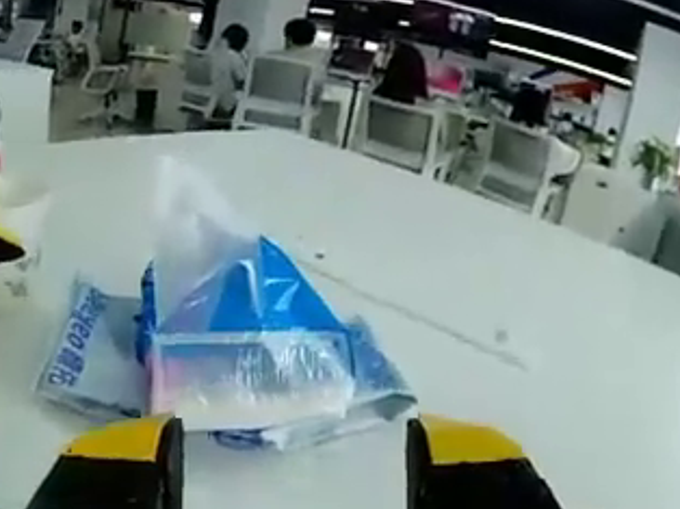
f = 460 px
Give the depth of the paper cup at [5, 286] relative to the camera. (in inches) It's 9.8 inches away.
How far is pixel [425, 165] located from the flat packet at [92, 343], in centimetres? Somewhere around 258.2 centimetres.
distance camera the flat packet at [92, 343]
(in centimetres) The camera is 24.3 centimetres from the flat packet at [92, 343].
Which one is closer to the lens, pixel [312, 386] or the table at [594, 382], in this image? Going with pixel [312, 386].
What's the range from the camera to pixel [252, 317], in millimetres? Around 215 millimetres.
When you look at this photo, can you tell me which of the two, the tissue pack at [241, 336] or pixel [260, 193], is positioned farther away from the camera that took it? Pixel [260, 193] is farther.
